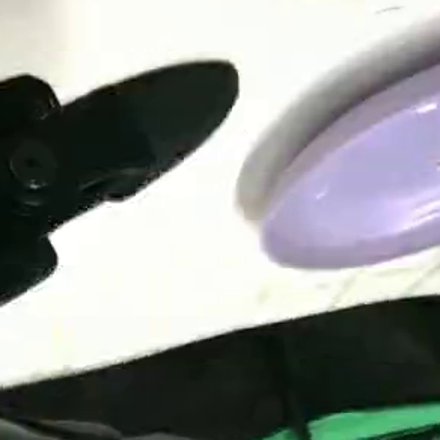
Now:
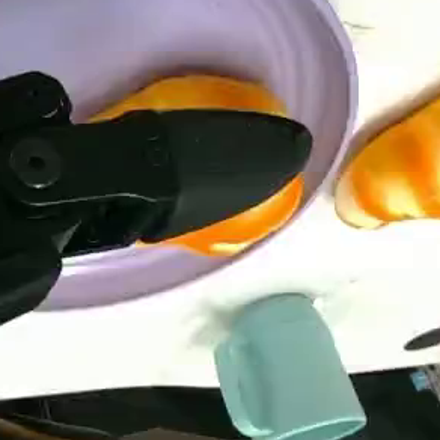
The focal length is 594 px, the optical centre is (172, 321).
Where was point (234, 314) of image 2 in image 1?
out of view
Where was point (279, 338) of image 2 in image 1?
out of view
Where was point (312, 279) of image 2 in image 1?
out of view
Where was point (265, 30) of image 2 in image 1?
out of view
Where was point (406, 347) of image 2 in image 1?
out of view
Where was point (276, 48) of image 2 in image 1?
out of view
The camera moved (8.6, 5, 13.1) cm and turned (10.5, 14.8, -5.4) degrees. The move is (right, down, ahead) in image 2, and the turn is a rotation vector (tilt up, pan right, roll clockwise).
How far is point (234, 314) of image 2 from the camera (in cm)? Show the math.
In image 1: out of view, so can't triangulate
Estimated depth ≈ 42.4 cm
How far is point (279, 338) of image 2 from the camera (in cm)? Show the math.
In image 1: out of view, so can't triangulate
Estimated depth ≈ 39.8 cm
